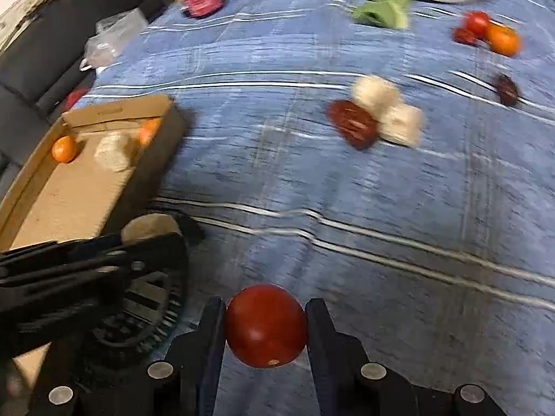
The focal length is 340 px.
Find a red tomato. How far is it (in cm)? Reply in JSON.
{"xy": [265, 321], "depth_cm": 10.8}
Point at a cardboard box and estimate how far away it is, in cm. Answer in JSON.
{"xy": [78, 199], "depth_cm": 30.7}
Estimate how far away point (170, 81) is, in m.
0.364
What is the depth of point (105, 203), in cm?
28.7
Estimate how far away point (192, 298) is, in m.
0.213
